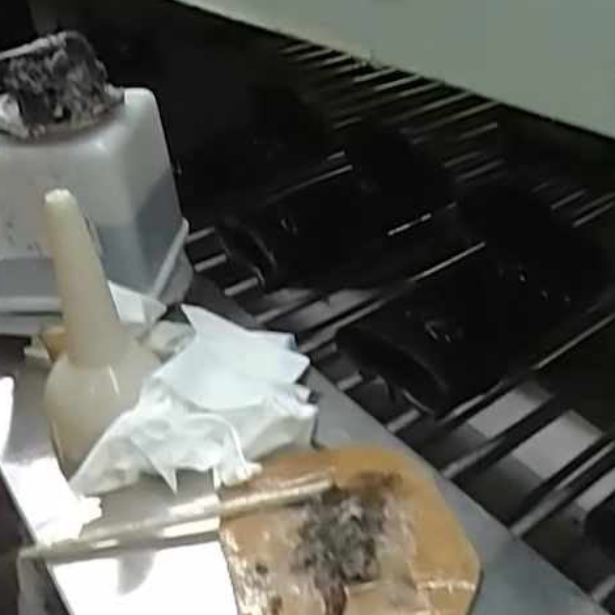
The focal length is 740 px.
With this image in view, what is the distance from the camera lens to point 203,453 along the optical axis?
535 millimetres

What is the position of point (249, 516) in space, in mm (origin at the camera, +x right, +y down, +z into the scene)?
(-37, 133, 489)

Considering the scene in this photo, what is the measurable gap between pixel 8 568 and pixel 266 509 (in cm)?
57.9

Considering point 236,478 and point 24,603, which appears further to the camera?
point 24,603

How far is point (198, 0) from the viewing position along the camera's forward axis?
1.947 ft

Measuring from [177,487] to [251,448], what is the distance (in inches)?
2.22

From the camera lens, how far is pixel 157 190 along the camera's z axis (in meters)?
0.740

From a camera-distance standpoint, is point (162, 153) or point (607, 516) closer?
point (607, 516)

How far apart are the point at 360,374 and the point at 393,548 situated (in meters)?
0.218

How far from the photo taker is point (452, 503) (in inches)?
19.92

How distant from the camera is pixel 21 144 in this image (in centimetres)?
59.0

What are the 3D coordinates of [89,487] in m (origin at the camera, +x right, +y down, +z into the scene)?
(-0.145, 0.119, 0.509)

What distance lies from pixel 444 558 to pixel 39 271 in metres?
0.420

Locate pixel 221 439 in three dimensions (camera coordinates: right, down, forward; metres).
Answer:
(-0.061, 0.092, 0.535)

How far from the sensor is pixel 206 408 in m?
0.536

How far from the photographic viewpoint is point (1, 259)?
66.6 centimetres

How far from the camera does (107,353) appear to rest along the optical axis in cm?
52.3

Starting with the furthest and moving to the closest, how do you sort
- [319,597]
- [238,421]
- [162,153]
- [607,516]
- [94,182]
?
[162,153]
[94,182]
[238,421]
[607,516]
[319,597]

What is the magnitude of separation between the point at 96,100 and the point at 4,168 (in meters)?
0.093

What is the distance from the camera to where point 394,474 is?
513 mm

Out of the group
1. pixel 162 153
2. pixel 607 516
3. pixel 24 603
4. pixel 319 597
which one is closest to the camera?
pixel 319 597

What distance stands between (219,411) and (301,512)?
3.68 inches

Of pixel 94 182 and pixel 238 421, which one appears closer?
pixel 238 421
